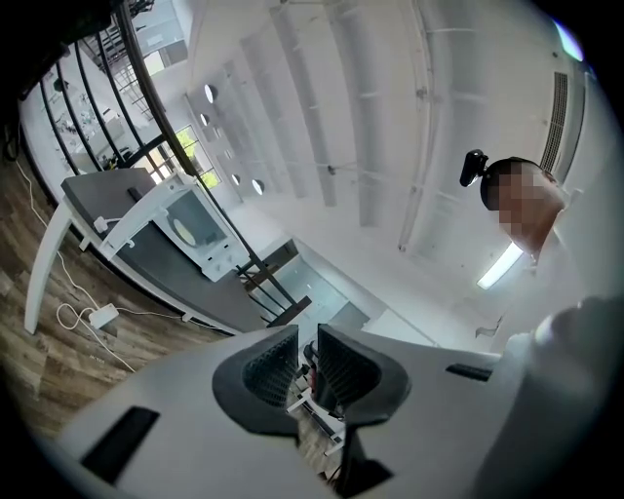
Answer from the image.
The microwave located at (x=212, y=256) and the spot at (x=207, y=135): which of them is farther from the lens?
spot at (x=207, y=135)
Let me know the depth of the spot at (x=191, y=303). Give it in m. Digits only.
0.41
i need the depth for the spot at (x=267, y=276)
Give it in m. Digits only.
1.80
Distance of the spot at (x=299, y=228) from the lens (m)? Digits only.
4.42
